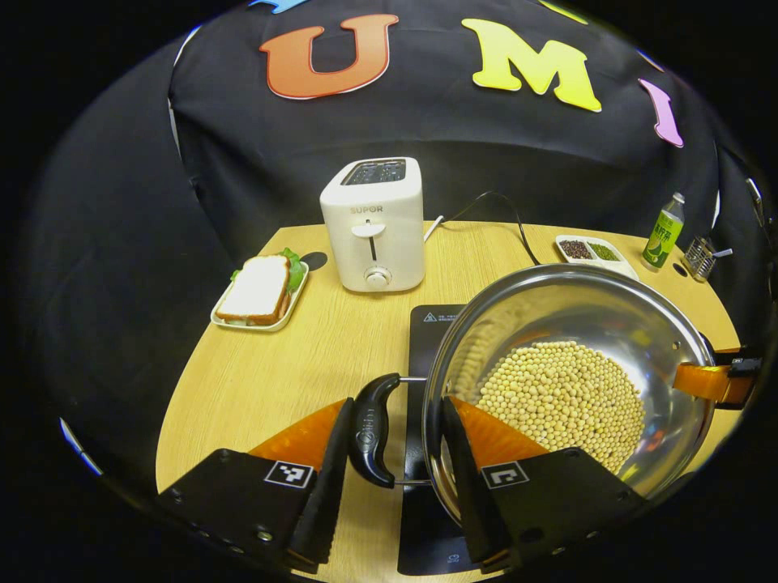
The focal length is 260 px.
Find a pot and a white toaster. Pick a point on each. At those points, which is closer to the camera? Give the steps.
Pot: at (553, 302), depth: about 20.1 cm
White toaster: at (373, 193), depth: about 25.0 cm
Comparison: 20.1 < 25.0
Answer: pot
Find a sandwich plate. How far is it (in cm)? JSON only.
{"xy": [240, 325], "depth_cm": 29.3}
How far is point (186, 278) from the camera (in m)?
0.476
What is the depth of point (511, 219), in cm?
55.7
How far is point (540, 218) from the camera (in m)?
0.551
